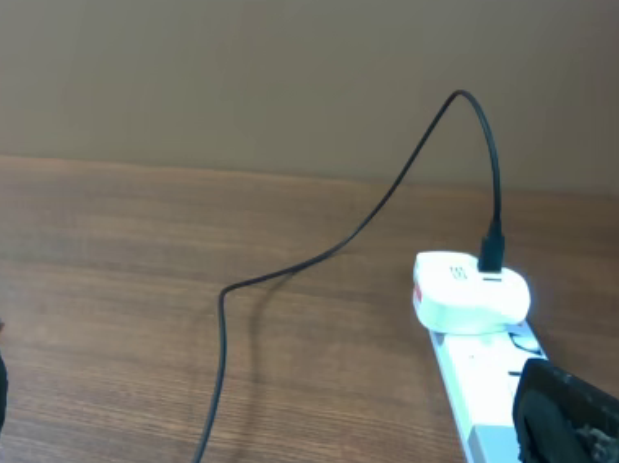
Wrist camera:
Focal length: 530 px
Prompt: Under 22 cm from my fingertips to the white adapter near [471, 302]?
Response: no

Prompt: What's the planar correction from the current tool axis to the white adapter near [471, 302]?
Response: right 13.0 cm, down 13.0 cm

